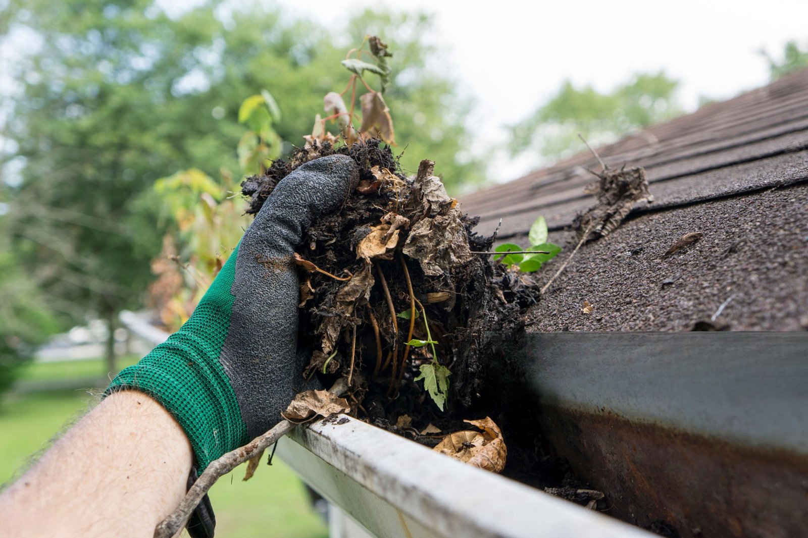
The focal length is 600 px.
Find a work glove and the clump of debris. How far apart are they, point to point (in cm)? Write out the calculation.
Work glove: pixel (245, 325), depth ≈ 30.5 cm
Clump of debris: pixel (400, 291), depth ≈ 31.1 cm
Gap across the image ≈ 8.1 cm
Depth gap = 31.1 − 30.5 = 0.6 cm
Total distance = √(gap across the image² + depth gap²) = √(8.1² + 0.6²) = 8.1 cm
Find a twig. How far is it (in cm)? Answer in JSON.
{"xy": [225, 469], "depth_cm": 27.4}
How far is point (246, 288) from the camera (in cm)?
30.6
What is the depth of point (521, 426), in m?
0.30
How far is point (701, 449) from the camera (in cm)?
22.3
